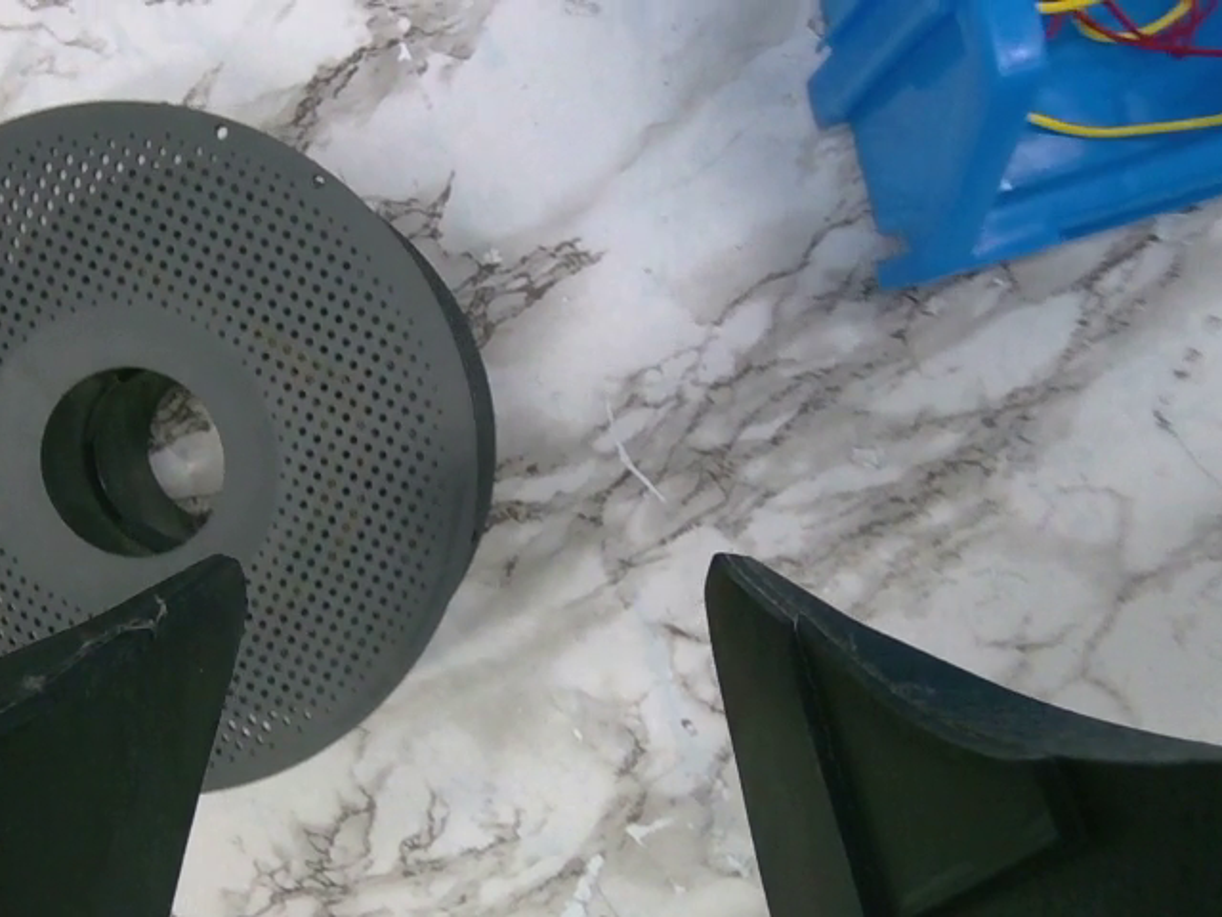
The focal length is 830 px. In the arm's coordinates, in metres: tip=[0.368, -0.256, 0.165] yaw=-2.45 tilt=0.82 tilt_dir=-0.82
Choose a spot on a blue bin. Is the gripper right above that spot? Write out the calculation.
Blue bin: pixel (991, 190)
Where the gripper would land: (517, 497)
Offset right in the image ≈ 0.119 m
Offset up in the image ≈ 0.084 m
Image right, in the arm's axes = (cos(yaw), sin(yaw)) = (cos(-2.45), sin(-2.45)) = (-0.770, -0.638)
Image up, in the arm's axes = (-sin(yaw), cos(yaw)) = (0.638, -0.770)
Move = offset right · image right + offset up · image up = 0.119 · (-0.770, -0.638) + 0.084 · (0.638, -0.770) = (-0.038, -0.141) m
Goal = tip + move = (0.368, -0.256) + (-0.038, -0.141) = (0.330, -0.397) m
Distance to move = √((-0.038)² + (-0.141)²) = 0.146 m
Lined up (within 0.02 m)? 0.146 ≥ 0.02, so no
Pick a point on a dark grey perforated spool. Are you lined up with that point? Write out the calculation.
Dark grey perforated spool: pixel (121, 247)
Where the gripper would land: (517, 497)
Offset right in the image ≈ -0.107 m
Offset up in the image ≈ 0.075 m
Image right, in the arm's axes = (cos(yaw), sin(yaw)) = (cos(-2.45), sin(-2.45)) = (-0.770, -0.638)
Image up, in the arm's axes = (-sin(yaw), cos(yaw)) = (0.638, -0.770)
Move = offset right · image right + offset up · image up = -0.107 · (-0.770, -0.638) + 0.075 · (0.638, -0.770) = (0.130, 0.011) m
Goal = tip + move = (0.368, -0.256) + (0.130, 0.011) = (0.498, -0.245) m
Distance to move = √(0.130² + 0.011²) = 0.130 m
Lined up (within 0.02 m)? 0.130 ≥ 0.02, so no
